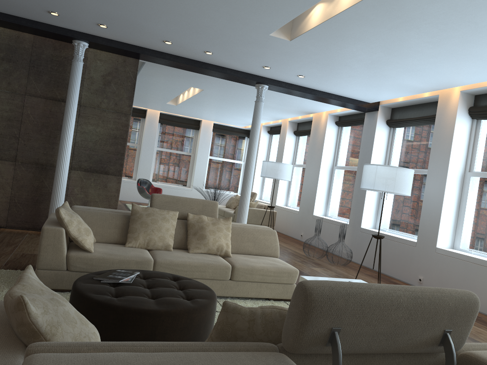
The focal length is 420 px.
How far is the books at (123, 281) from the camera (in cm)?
321.9
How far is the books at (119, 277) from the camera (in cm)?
322.5
